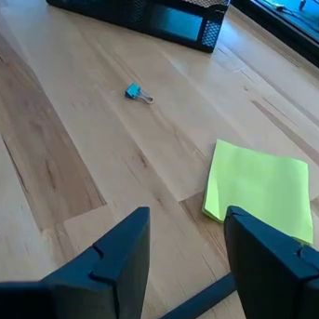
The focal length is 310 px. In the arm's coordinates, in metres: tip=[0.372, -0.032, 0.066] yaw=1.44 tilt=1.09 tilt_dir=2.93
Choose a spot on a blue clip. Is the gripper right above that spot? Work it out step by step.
Blue clip: pixel (135, 91)
Spot straight below the gripper: (160, 294)
Error right in the image ≈ -0.027 m
Error up in the image ≈ 0.171 m
Image right, in the arm's axes = (cos(yaw), sin(yaw)) = (cos(1.44), sin(1.44)) = (0.130, 0.991)
Image up, in the arm's axes = (-sin(yaw), cos(yaw)) = (-0.991, 0.130)
Move = error right * image right + error up * image up = -0.027 * (0.130, 0.991) + 0.171 * (-0.991, 0.130) = (-0.173, -0.005) m
Goal = tip + move = (0.372, -0.032) + (-0.173, -0.005) = (0.199, -0.037) m
Distance to move = sqrt((-0.173)^2 + (-0.005)^2) = 0.173 m
Lined up (within 0.02 m)? 0.173 >= 0.02, so no
